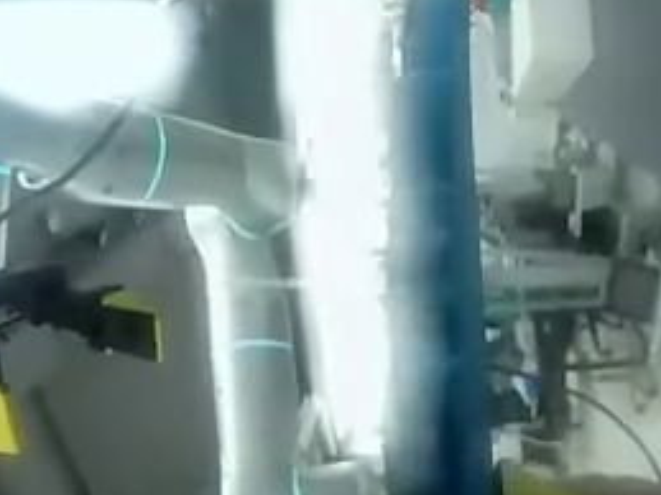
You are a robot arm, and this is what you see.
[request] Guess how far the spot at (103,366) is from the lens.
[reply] 3.09 m from the camera.
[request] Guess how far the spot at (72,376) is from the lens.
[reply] 2.83 m from the camera.
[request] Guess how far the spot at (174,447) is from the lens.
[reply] 3.65 m from the camera.
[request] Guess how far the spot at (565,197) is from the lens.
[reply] 3.09 m from the camera.
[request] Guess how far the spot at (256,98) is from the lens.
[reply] 4.52 m from the camera.
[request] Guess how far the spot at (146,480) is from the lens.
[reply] 3.28 m from the camera.
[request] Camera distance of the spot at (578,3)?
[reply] Roughly 1.02 m.
